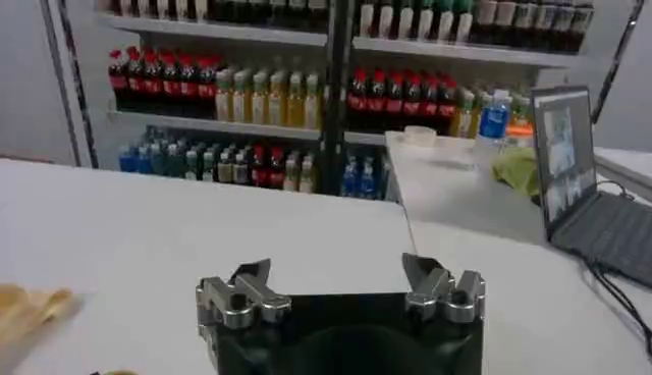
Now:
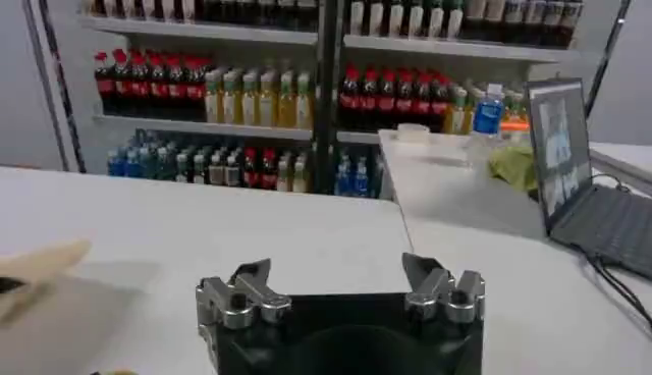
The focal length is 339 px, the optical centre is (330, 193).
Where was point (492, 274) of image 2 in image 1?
[492, 276]
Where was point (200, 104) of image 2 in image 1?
[211, 102]
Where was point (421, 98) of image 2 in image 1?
[429, 100]
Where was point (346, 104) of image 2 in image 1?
[355, 105]
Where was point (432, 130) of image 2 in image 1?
[439, 133]
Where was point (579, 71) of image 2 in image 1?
[588, 77]
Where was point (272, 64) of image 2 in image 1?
[282, 65]
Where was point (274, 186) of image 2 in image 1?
[281, 185]
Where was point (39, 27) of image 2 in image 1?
[56, 23]
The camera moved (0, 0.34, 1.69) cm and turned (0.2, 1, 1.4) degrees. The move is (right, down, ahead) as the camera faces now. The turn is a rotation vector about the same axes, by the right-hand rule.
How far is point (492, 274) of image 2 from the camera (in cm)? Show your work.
Same point in image 1: (492, 276)
Lens distortion: small
Corrected for the turn = (492, 276) rotated by (-0.2, -1, -1.4) degrees = (487, 273)
Shift in x = 487 − 492 = -5 px, too small to triangulate
Depth by eye ≈ 45.3 cm
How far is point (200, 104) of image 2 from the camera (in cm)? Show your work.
Same point in image 1: (211, 102)
Lens distortion: small
Corrected for the turn = (211, 102) rotated by (-0.2, -1, -1.4) degrees = (202, 106)
Shift in x = 202 − 200 = 2 px, too small to triangulate
Depth by eye ≈ 137.3 cm
